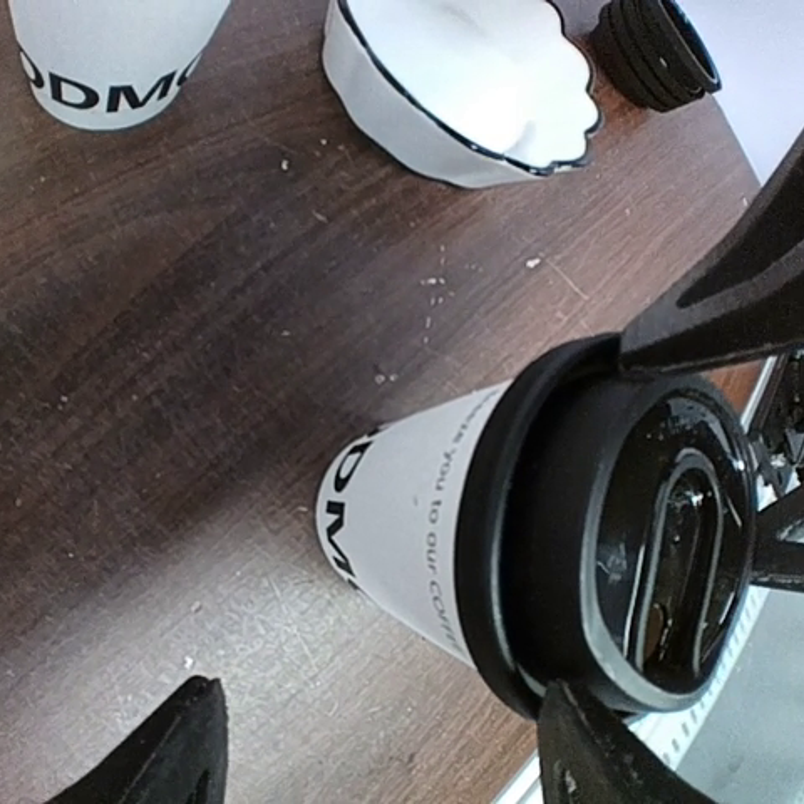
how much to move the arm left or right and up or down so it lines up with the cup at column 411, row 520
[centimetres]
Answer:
right: 0.6 cm, up: 1.9 cm
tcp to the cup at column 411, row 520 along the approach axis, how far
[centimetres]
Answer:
roughly 3.4 cm
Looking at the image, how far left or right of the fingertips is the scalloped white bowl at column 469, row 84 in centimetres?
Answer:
right: 4.2 cm
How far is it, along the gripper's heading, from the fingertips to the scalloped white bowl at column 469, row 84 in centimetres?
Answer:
roughly 22.2 cm
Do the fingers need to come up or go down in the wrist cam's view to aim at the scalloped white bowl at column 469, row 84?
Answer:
up
